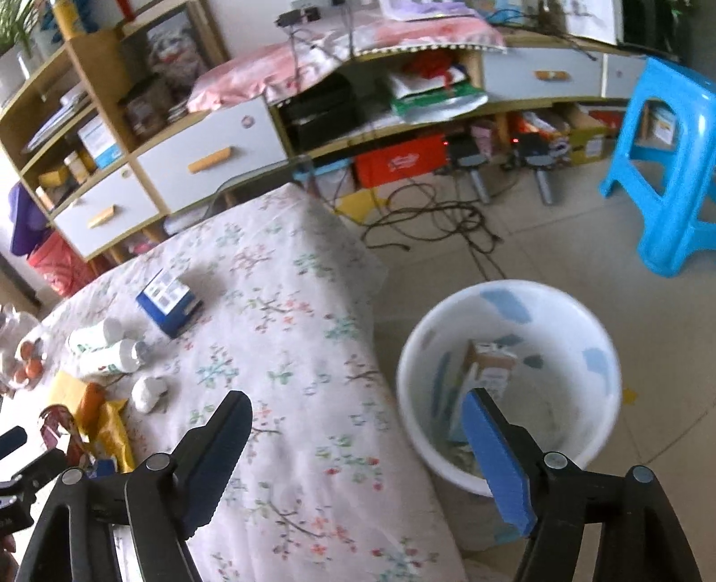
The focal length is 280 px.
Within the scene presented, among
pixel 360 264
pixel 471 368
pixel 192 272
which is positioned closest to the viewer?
pixel 471 368

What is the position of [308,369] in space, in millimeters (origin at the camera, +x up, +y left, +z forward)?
(-56, 42, 250)

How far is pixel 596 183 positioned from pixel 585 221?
239mm

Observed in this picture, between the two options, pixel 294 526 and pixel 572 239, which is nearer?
pixel 294 526

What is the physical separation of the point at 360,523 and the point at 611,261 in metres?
0.770

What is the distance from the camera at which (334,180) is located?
2.746ft

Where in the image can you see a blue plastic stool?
(671,148)

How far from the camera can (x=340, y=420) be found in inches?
8.57

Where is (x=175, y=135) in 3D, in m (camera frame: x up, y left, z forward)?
(0.408, 0.457, 0.601)

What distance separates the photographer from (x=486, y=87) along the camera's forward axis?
66.6 centimetres

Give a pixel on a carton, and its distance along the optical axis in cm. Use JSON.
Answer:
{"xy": [490, 372], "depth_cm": 29.7}

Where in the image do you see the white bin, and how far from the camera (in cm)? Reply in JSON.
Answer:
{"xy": [577, 323], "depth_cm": 23.3}

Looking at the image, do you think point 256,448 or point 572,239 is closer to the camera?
point 256,448

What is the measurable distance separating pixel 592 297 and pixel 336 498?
2.110ft

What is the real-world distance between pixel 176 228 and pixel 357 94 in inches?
26.06

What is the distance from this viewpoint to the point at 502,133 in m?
0.793

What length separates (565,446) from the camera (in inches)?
8.20

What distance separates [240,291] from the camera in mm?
325

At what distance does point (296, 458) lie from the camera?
0.673 ft

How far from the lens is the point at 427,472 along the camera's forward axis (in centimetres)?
19.5

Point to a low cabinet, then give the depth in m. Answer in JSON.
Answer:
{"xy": [215, 152], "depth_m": 0.664}
